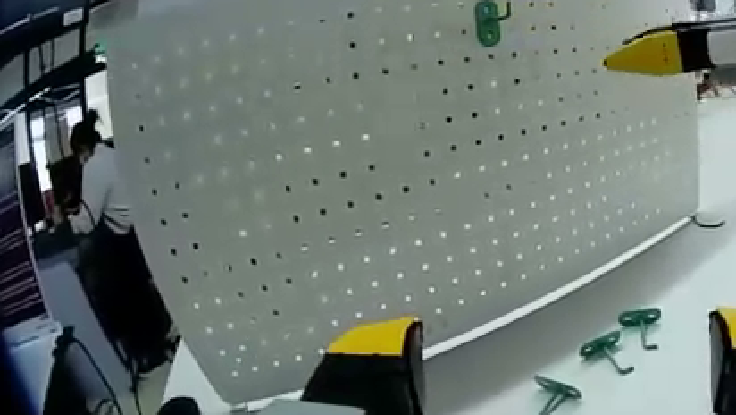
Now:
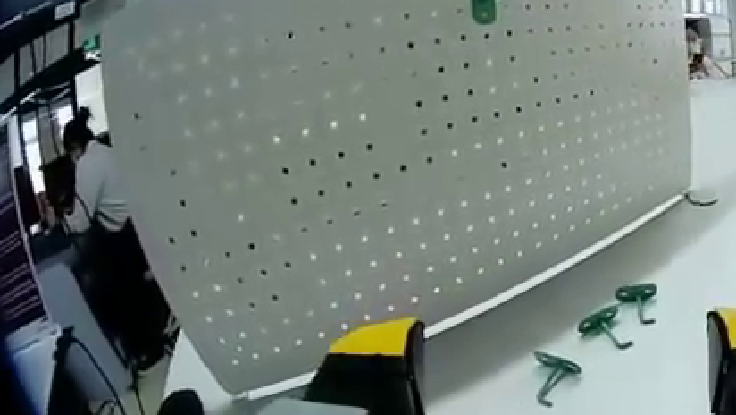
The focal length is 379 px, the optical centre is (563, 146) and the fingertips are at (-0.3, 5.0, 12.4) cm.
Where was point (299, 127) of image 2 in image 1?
[302, 146]
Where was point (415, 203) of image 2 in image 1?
[417, 224]
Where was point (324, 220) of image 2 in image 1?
[325, 239]
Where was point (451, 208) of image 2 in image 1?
[453, 230]
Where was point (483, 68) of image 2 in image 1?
[487, 90]
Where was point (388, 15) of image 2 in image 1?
[392, 35]
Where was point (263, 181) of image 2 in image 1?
[266, 198]
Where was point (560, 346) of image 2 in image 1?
[560, 371]
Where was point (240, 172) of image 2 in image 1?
[243, 188]
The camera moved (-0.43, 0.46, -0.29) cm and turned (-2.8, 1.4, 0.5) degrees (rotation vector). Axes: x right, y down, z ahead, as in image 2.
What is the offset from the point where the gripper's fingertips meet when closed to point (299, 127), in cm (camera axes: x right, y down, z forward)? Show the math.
Same point in image 1: (302, 146)
Lens distortion: too large to triangulate
Estimated depth ~ 24.7 cm
Right of the camera ~ -20.9 cm
Down from the camera ~ -1.4 cm
From the fingertips = (right, down, depth) - fingertips = (-20.9, -1.4, 24.7) - (-0.3, 5.0, 12.4) = (-20.6, -6.4, 12.3) cm
Would the fingertips close on that exact spot? no
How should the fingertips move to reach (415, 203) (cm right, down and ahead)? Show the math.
Same point in image 1: (417, 224)
Lens distortion: small
Without the rotation = (417, 224) rotated by (2.8, -1.4, -0.5) degrees = (408, 207)
Shift in x = 408 - 415 = -7 px, too small to triangulate
Estimated depth ~ 32.2 cm
Right of the camera ~ -13.4 cm
Down from the camera ~ 5.1 cm
From the fingertips = (right, down, depth) - fingertips = (-13.4, 5.1, 32.2) - (-0.3, 5.0, 12.4) = (-13.1, 0.1, 19.8) cm
Would the fingertips close on that exact spot? no
